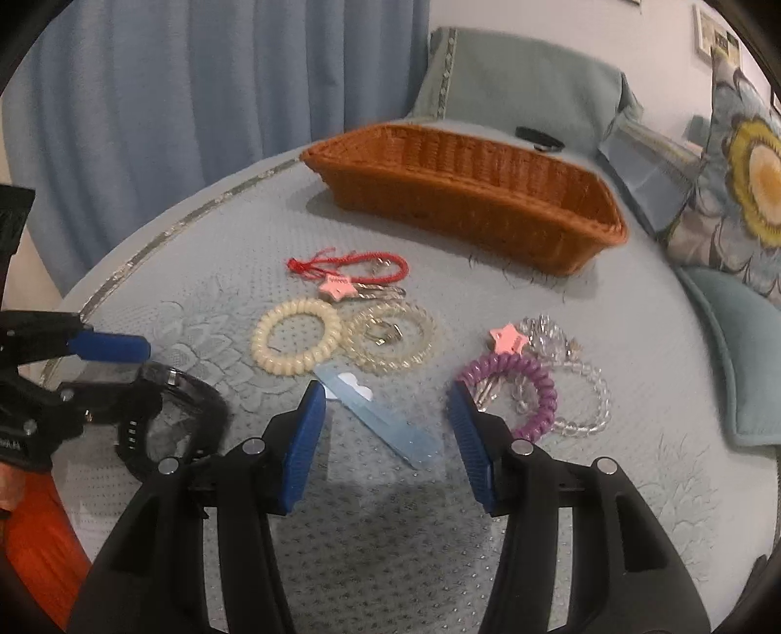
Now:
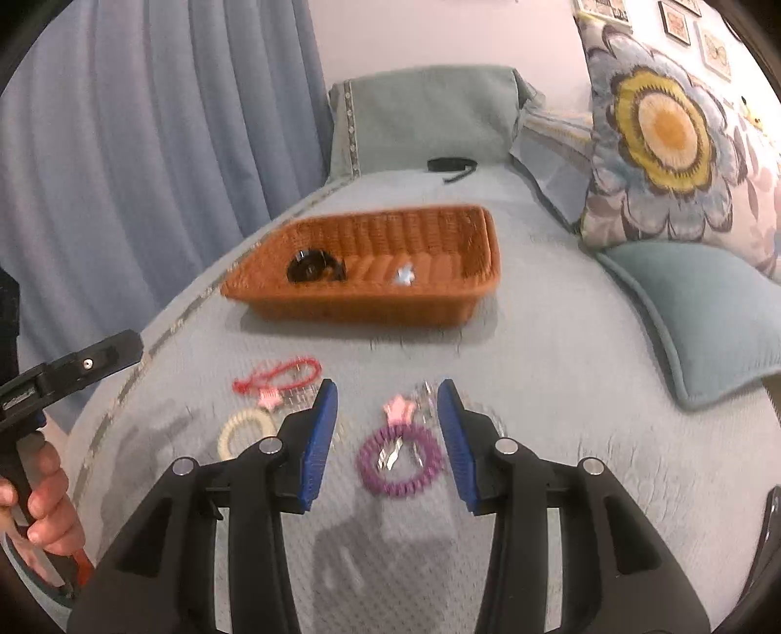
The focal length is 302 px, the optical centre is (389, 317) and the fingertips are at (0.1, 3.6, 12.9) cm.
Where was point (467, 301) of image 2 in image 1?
[594, 245]
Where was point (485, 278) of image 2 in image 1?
[618, 230]
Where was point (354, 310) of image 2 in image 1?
[454, 220]
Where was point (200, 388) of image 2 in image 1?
[242, 261]
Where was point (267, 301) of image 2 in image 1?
[356, 179]
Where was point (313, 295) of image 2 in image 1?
[425, 179]
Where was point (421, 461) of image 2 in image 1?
[528, 407]
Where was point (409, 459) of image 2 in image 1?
[508, 403]
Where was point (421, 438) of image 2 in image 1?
[538, 379]
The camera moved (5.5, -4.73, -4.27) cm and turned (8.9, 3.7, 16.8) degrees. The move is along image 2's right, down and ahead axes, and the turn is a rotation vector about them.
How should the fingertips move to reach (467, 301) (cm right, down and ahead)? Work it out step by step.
In image 1: (594, 245)
Lens distortion: too large to triangulate
Depth ≈ 22.7 cm
Right of the camera = (x - centre x) × depth / focal length = (467 - 389) × 22.7 / 302 = 5.9 cm
Down from the camera = (y - centre y) × depth / focal length = (301 - 317) × 22.7 / 302 = -1.2 cm
Offset = (right, down, depth) - fingertips = (5.9, -1.2, 22.7) - (0.1, 3.6, 12.9) = (5.8, -4.8, 9.8) cm
Between the fingers? no
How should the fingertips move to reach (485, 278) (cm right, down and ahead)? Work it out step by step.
In image 1: (618, 230)
Lens distortion: too large to triangulate
Depth ≈ 22.4 cm
Right of the camera ≈ 7.5 cm
Down from the camera ≈ -3.0 cm
Offset = (right, down, depth) - fingertips = (7.5, -3.0, 22.4) - (0.1, 3.6, 12.9) = (7.4, -6.6, 9.5) cm
Between the fingers? no
